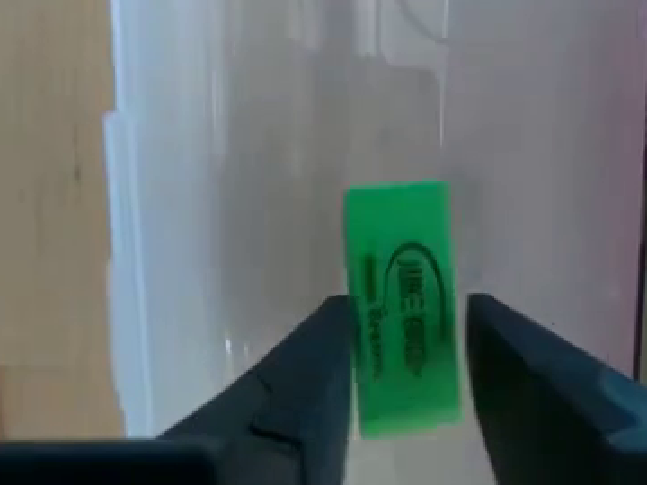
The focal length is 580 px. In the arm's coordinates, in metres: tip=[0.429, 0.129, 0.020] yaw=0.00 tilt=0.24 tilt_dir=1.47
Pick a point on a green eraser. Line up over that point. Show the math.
Green eraser: pixel (399, 268)
Spot straight below the gripper: (414, 319)
Error right in the image: about -0.003 m
Error up in the image: about 0.010 m
Image right, in the arm's axes = (cos(yaw), sin(yaw)) = (cos(0.00), sin(0.00)) = (1.000, 0.000)
Image up, in the arm's axes = (-sin(yaw), cos(yaw)) = (0.000, 1.000)
Move = error right * image right + error up * image up = -0.003 * (1.000, 0.000) + 0.010 * (0.000, 1.000) = (-0.003, 0.010) m
Target = tip + move = (0.429, 0.129) + (-0.003, 0.010) = (0.426, 0.139) m
Length of the move = sqrt((-0.003)^2 + 0.010^2) = 0.010 m
Lined up before the move (within 0.02 m)? 0.010 < 0.02, so yes
